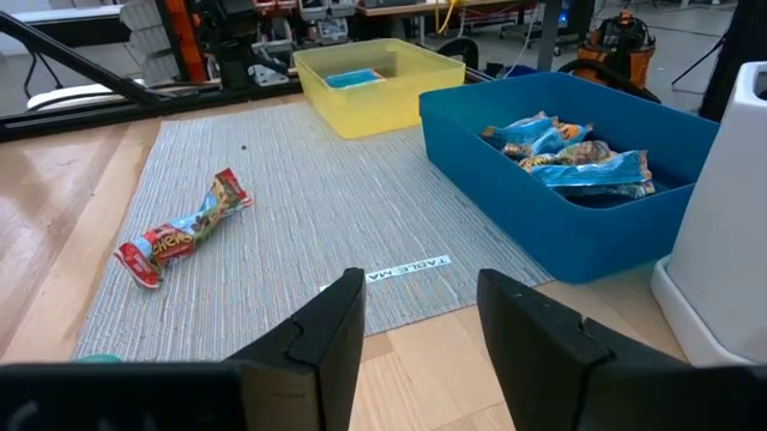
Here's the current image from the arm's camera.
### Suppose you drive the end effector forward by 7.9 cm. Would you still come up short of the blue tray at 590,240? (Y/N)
Y

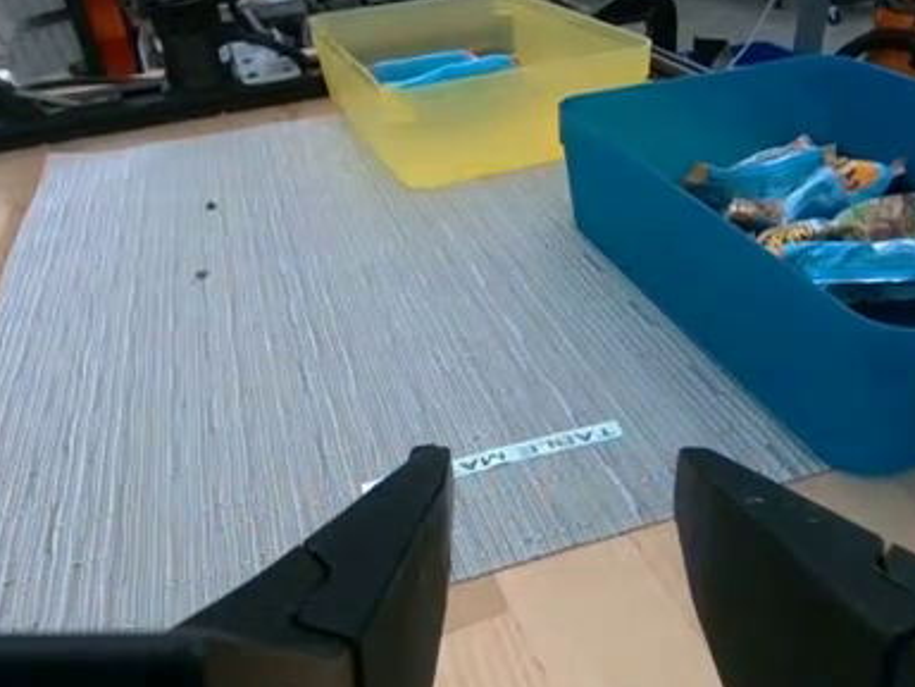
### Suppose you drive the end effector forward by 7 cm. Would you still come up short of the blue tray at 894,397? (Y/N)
Y

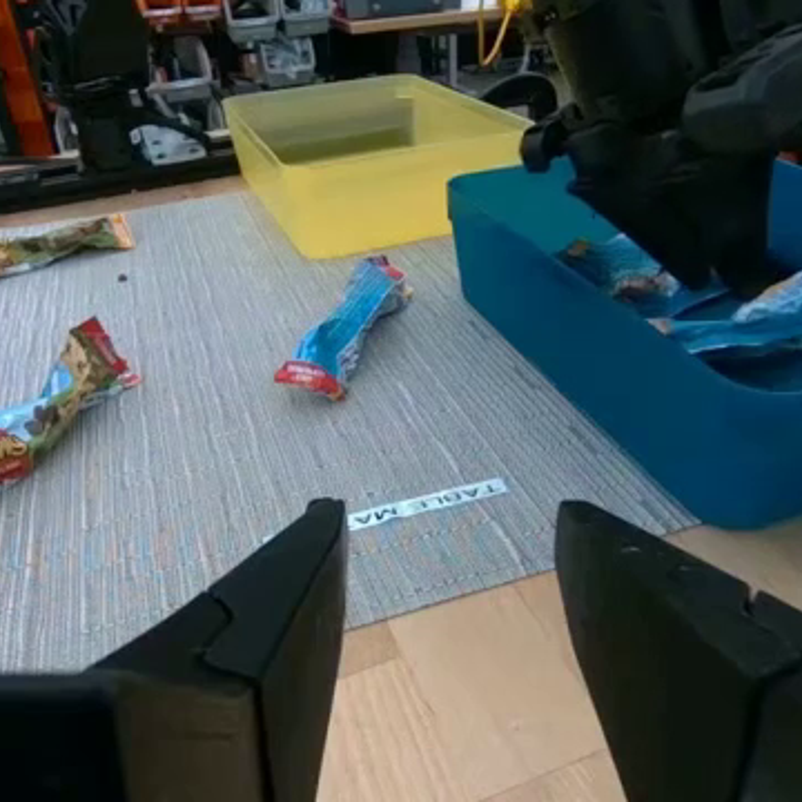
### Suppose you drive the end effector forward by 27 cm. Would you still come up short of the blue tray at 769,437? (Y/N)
N

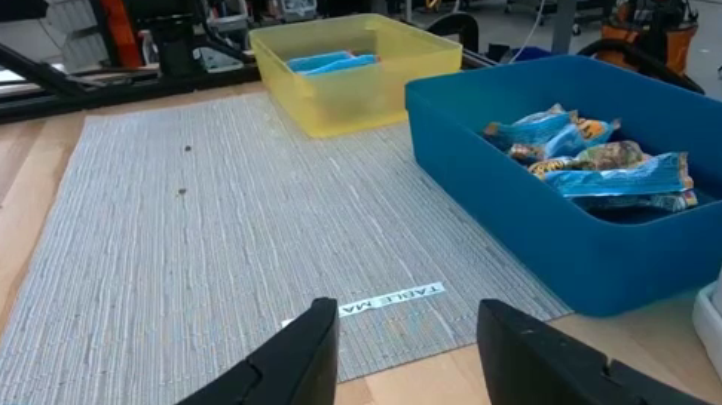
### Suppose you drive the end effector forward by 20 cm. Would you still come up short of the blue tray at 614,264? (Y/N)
N

